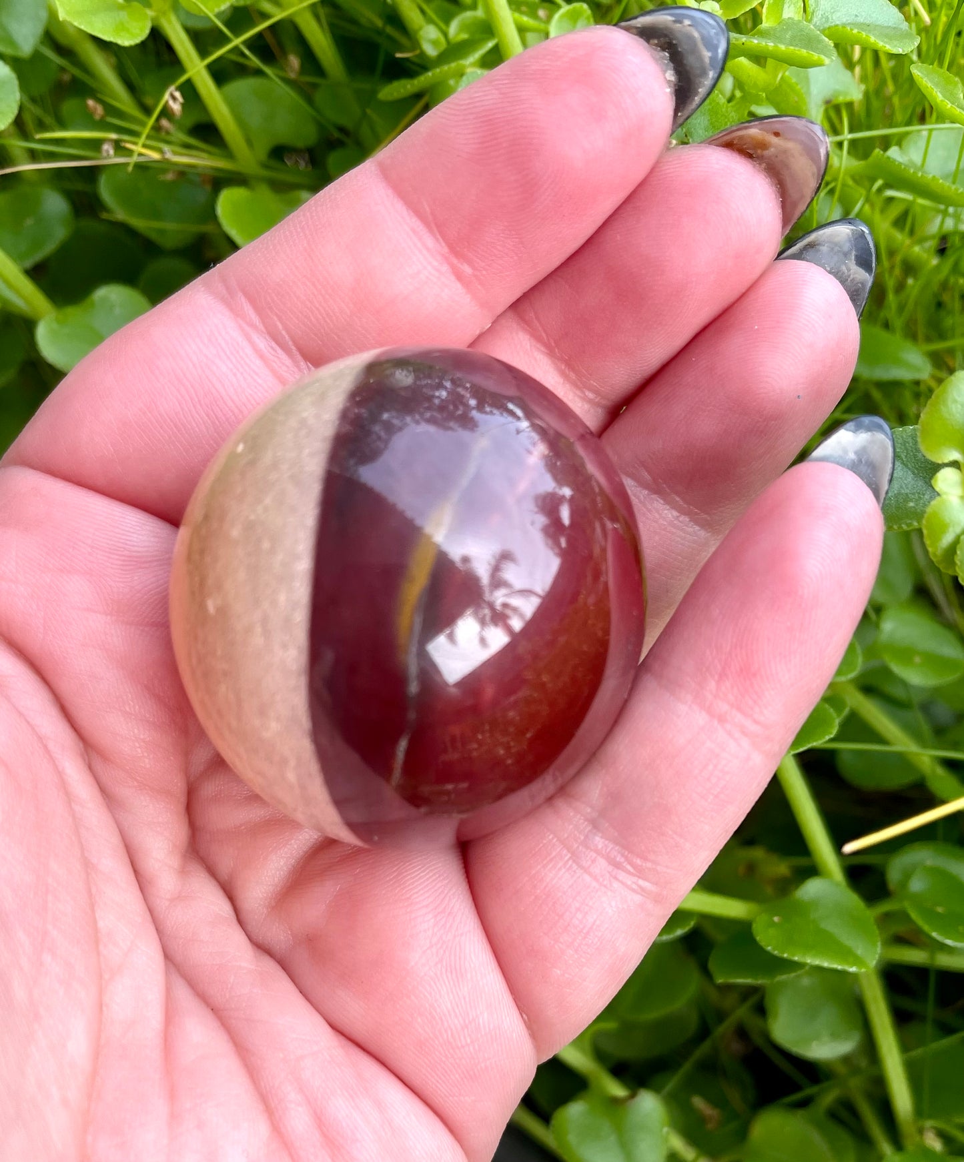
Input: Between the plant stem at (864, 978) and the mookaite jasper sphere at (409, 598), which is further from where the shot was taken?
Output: plant stem
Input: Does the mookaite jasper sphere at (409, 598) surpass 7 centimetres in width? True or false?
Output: False
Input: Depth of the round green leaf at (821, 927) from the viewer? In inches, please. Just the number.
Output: 7.4
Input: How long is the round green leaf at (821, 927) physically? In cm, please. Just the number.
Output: 1.3
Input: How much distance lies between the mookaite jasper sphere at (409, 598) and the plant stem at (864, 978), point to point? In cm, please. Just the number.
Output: 7.8
